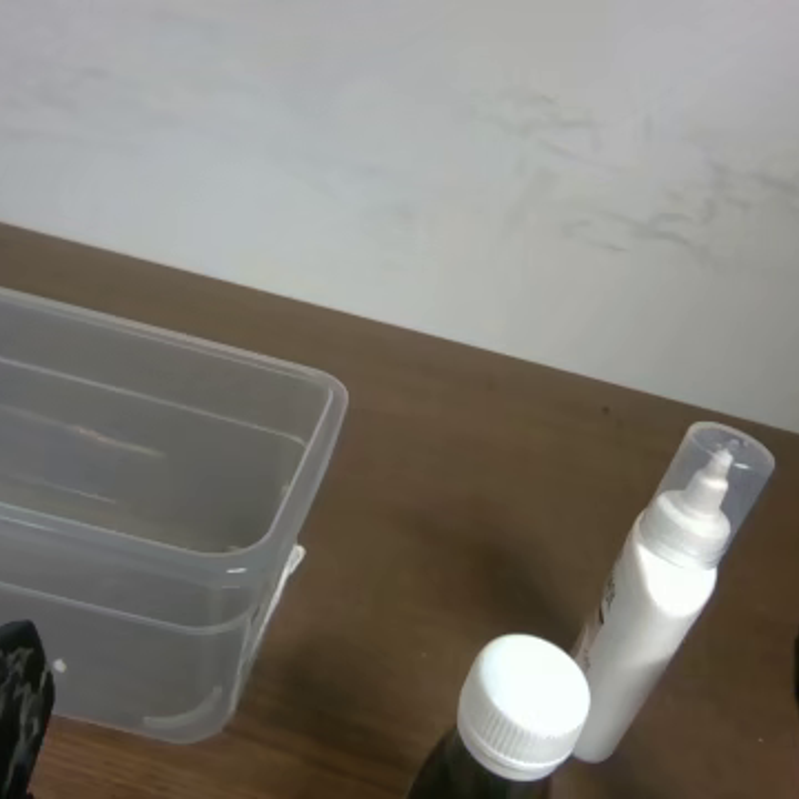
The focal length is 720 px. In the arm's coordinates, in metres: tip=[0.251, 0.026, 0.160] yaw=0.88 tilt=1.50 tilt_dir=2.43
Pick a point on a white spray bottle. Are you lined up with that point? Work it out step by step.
White spray bottle: pixel (666, 564)
Where the gripper would land, going straight down: below the image
Offset right in the image ≈ 0.109 m
Offset up in the image ≈ 0.120 m
Image right, in the arm's axes = (cos(yaw), sin(yaw)) = (cos(0.88), sin(0.88)) = (0.637, 0.771)
Image up, in the arm's axes = (-sin(yaw), cos(yaw)) = (-0.771, 0.637)
Move = offset right * image right + offset up * image up = 0.109 * (0.637, 0.771) + 0.120 * (-0.771, 0.637) = (-0.023, 0.160) m
New position = tip + move = (0.251, 0.026) + (-0.023, 0.160) = (0.228, 0.186) m
Length of the move = sqrt((-0.023)^2 + 0.160^2) = 0.162 m
Lined up (within 0.02 m)? 0.162 >= 0.02, so no
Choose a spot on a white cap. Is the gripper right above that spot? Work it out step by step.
White cap: pixel (511, 722)
Where the gripper would land, going straight down: below the image
Offset right in the image ≈ 0.040 m
Offset up in the image ≈ 0.041 m
Image right, in the arm's axes = (cos(yaw), sin(yaw)) = (cos(0.88), sin(0.88)) = (0.637, 0.771)
Image up, in the arm's axes = (-sin(yaw), cos(yaw)) = (-0.771, 0.637)
Move = offset right * image right + offset up * image up = 0.040 * (0.637, 0.771) + 0.041 * (-0.771, 0.637) = (-0.006, 0.057) m
New position = tip + move = (0.251, 0.026) + (-0.006, 0.057) = (0.245, 0.083) m
Length of the move = sqrt((-0.006)^2 + 0.057^2) = 0.057 m
Lined up (within 0.02 m)? 0.057 >= 0.02, so no
